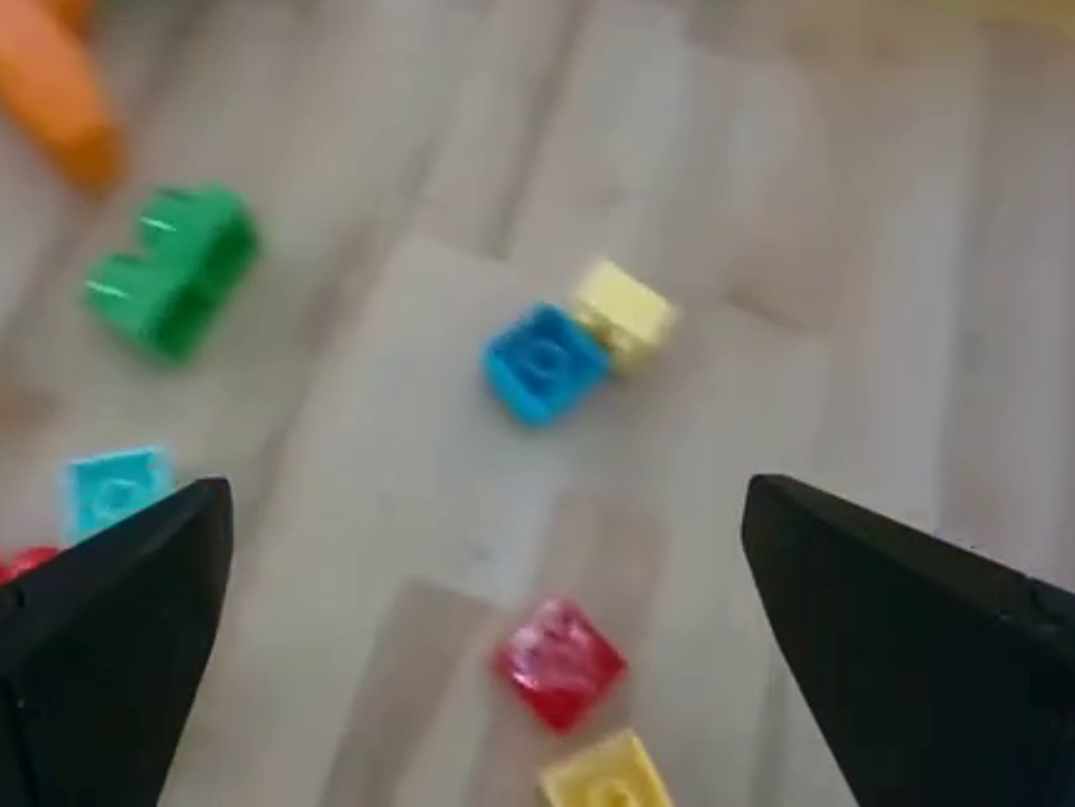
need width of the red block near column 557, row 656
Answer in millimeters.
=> around 33 millimeters
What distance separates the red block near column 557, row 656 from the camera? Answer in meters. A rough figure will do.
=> around 0.26 meters
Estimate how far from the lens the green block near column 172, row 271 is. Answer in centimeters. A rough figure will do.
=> around 28 centimeters
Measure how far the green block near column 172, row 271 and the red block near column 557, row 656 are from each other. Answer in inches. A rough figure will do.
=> around 7 inches
